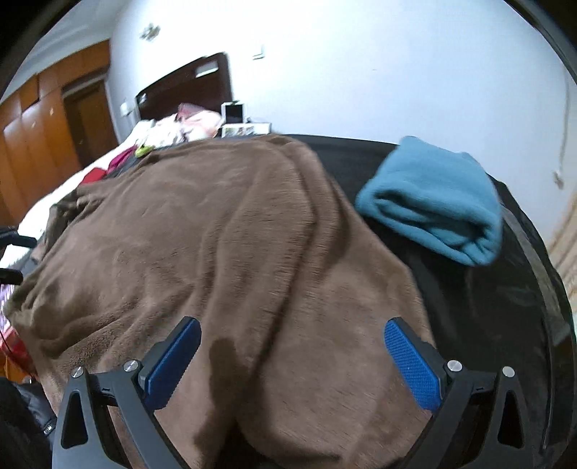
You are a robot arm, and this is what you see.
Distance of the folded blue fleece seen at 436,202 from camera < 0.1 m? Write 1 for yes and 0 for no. 0
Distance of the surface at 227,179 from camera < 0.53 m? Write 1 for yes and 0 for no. 1
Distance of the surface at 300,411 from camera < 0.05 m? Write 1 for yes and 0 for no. 0
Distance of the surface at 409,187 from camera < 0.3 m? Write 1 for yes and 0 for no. 1
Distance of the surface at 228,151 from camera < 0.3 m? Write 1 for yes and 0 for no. 0
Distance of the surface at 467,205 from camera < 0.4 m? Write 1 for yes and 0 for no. 1
